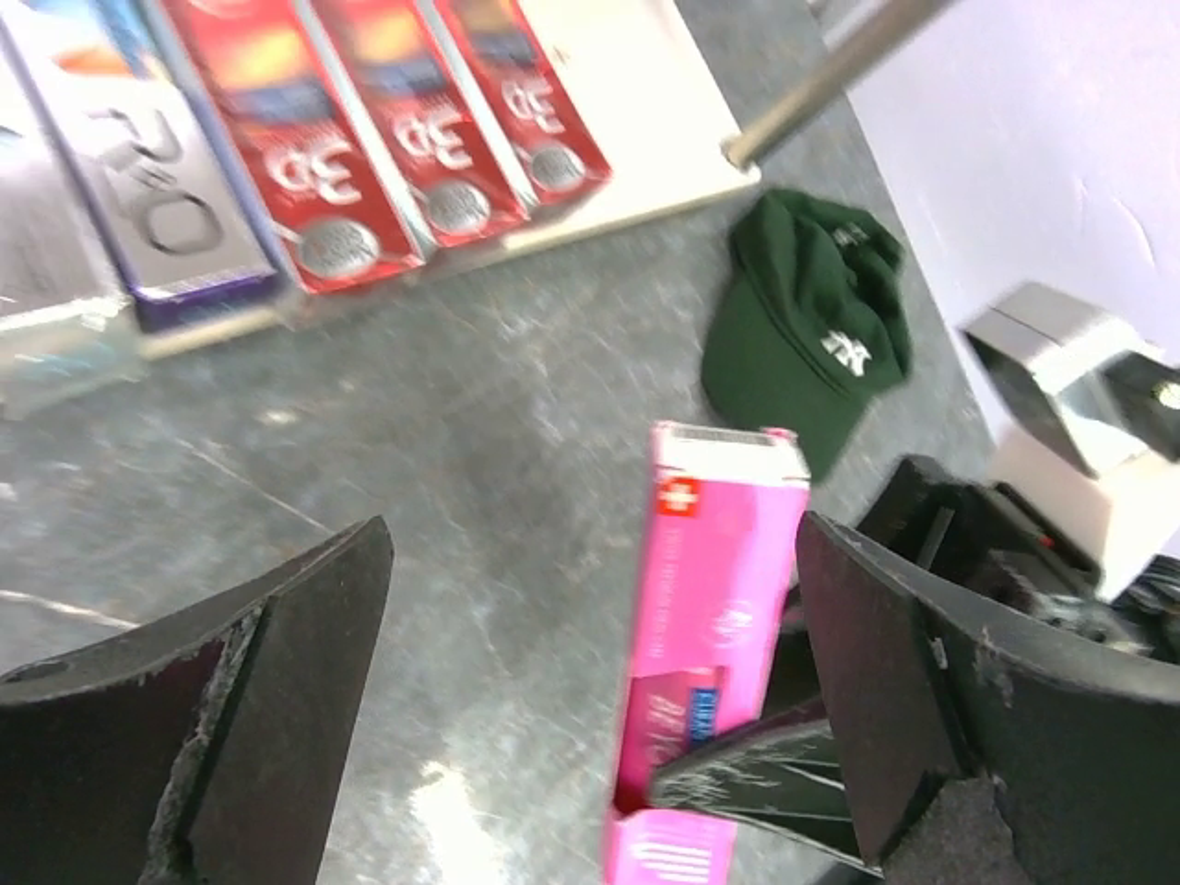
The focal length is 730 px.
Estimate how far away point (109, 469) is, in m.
0.327
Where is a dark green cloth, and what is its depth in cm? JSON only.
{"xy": [808, 336], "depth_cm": 52.5}
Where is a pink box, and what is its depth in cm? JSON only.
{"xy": [731, 489], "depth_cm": 17.3}
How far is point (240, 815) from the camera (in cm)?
8.8
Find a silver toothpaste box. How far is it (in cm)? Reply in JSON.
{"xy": [177, 235], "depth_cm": 27.0}
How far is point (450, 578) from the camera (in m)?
0.396
